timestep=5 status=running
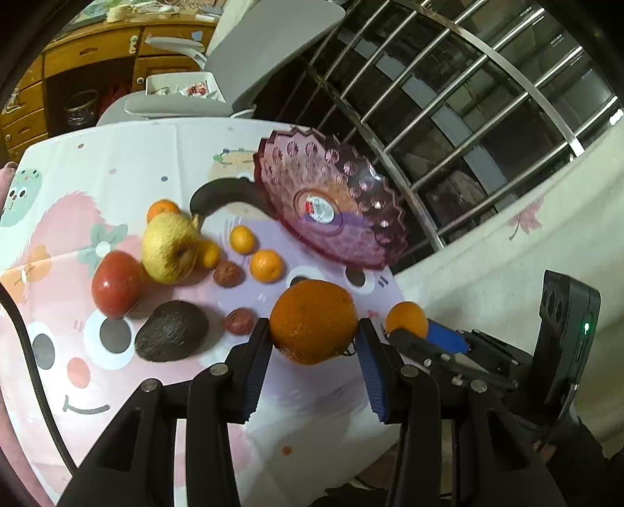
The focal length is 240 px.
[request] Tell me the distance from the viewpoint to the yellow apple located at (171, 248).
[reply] 19.6 cm
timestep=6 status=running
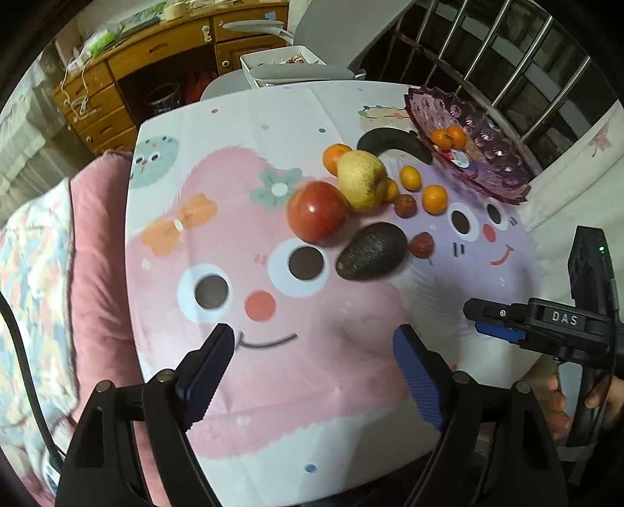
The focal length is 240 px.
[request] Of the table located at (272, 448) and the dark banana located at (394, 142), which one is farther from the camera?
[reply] the dark banana
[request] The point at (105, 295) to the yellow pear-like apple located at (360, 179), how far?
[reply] 52.9 cm
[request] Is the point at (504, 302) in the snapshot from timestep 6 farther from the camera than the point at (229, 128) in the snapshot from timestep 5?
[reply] no
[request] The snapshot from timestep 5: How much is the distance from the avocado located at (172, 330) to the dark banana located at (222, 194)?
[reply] 19.3 cm
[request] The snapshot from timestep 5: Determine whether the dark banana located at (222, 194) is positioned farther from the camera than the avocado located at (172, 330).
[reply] yes
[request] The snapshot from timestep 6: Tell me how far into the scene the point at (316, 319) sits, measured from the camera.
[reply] 25.5 cm
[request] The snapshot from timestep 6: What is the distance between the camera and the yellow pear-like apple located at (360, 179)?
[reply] 23.8 cm
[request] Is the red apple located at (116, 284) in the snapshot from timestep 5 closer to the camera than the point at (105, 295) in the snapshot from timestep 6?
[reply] yes
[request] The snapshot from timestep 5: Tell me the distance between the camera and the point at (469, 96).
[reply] 32.4 cm
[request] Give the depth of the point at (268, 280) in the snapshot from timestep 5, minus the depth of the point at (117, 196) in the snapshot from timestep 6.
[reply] -16.2 cm
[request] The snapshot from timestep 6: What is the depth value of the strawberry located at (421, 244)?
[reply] 26.9 cm
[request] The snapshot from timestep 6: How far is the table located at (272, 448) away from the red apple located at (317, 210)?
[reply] 26.0 cm
